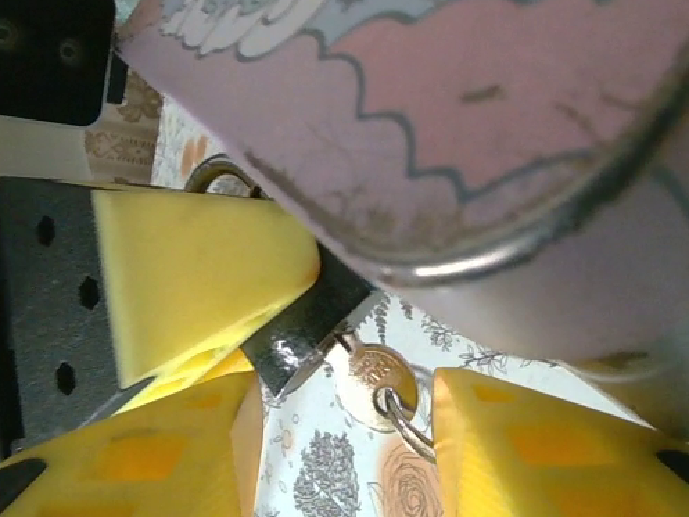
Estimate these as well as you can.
depth to the key near [366, 358] = 103 mm
the key near [366, 358] L-R distance from jaws = 4 mm to the right
